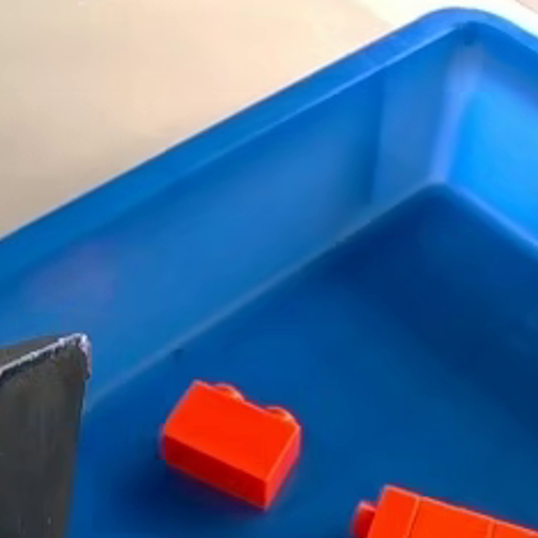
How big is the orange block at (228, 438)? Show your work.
Real span ≈ 3.4 cm
Opposite edges: (174, 411), (291, 470)
Apparent span = √((291 - 174)² + (470 - 411)²) = 131 px
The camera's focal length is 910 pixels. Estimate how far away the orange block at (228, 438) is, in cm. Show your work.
Distance = focal length × real span / apparent span = 910 × 3.4 / 131 = 23.6 cm
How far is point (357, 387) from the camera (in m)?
0.260
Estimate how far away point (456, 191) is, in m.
0.311
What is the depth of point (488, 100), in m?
0.289
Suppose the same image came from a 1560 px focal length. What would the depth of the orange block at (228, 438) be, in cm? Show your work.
Distance = focal length × real span / apparent span = 1560 × 3.4 / 131 = 40.5 cm
